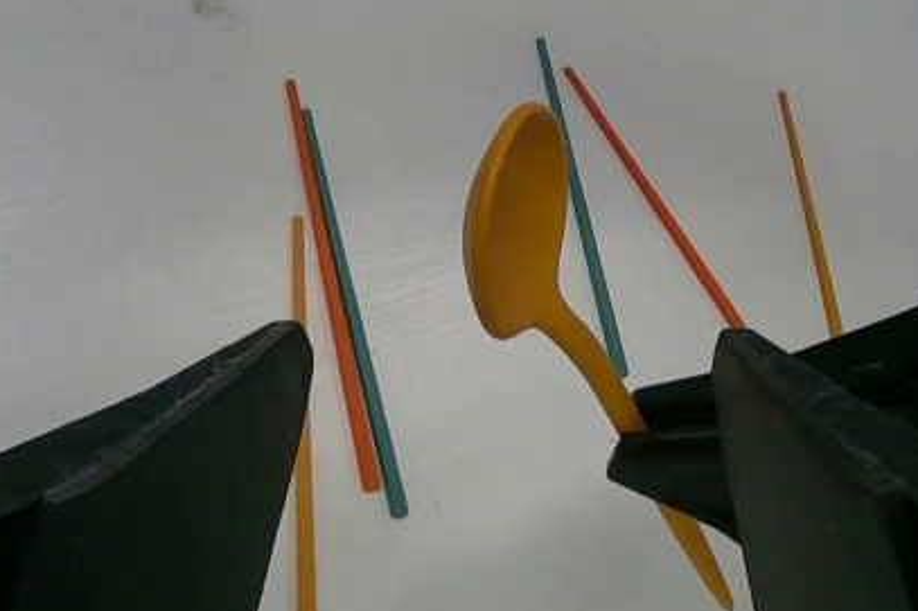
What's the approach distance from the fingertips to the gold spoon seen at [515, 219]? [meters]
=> 0.024 meters
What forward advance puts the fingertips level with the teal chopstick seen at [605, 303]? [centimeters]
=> 18.9 centimeters
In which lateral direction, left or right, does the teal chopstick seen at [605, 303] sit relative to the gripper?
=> right
